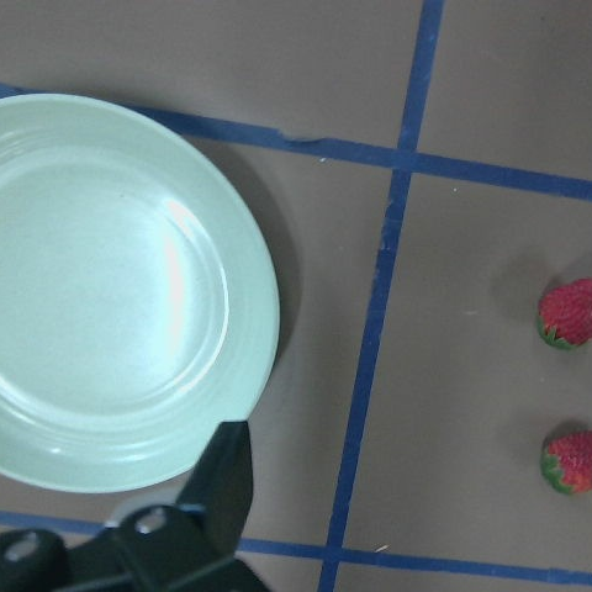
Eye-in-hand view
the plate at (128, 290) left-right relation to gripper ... left
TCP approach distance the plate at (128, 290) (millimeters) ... 135
